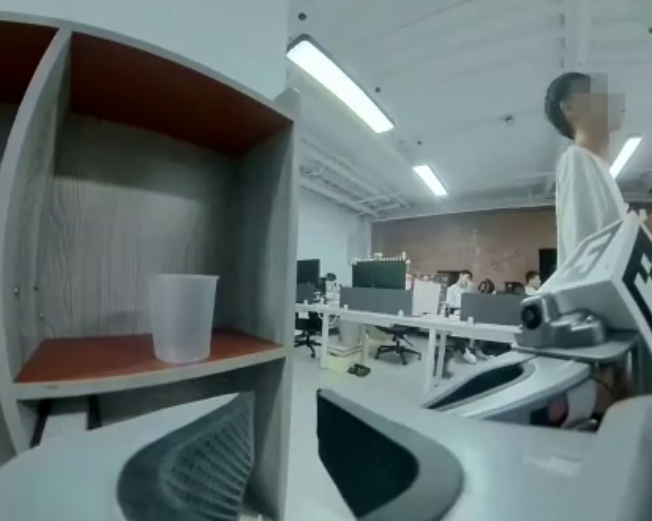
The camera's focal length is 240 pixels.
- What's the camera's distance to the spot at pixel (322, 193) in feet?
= 14.1
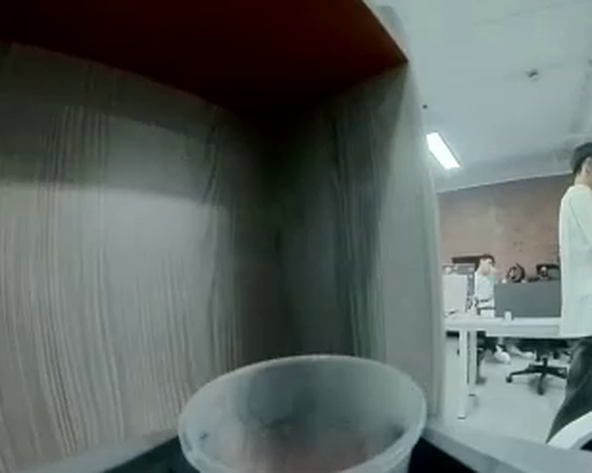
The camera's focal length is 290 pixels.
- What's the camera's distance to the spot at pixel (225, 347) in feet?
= 0.6
